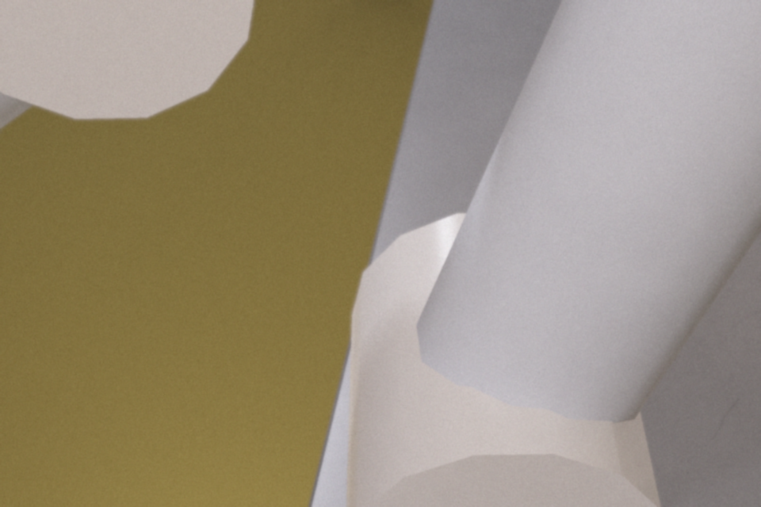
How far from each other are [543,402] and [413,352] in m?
0.045

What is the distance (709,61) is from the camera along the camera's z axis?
238 mm

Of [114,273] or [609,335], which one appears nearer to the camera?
[609,335]

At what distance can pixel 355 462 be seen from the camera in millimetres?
333

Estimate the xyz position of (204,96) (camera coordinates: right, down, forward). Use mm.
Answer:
(-345, -309, 2303)

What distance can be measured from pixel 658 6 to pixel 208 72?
127 mm

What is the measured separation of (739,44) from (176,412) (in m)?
1.521

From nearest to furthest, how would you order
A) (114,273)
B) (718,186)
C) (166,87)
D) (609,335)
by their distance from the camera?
(718,186) → (609,335) → (166,87) → (114,273)

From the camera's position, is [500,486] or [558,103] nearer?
[558,103]

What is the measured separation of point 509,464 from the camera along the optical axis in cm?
29.8

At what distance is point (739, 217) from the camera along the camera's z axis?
0.267m

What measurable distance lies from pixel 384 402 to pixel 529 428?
46 millimetres

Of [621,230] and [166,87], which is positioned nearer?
[621,230]

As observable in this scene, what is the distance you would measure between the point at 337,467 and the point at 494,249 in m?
0.276

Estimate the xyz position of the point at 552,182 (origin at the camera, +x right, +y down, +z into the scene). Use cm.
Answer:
(4.0, -1.6, 27.2)

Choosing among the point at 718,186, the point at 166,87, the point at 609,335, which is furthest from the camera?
the point at 166,87

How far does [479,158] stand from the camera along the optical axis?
0.723 meters

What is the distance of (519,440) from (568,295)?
4.2 centimetres

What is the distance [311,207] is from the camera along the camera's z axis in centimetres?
203.1

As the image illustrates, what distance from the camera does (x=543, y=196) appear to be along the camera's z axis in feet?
0.905

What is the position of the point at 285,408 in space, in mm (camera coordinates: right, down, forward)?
(-136, 223, 1685)

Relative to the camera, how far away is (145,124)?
2.236 metres

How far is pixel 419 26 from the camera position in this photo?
8.126 ft
